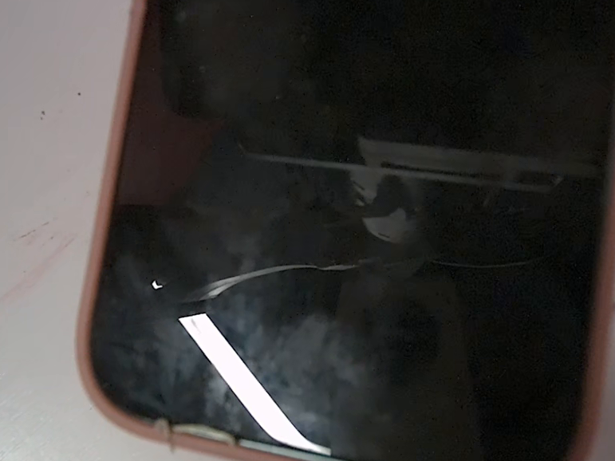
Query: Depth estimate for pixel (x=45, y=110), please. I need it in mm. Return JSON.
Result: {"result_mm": 217}
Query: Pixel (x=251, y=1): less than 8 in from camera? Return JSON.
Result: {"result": true}
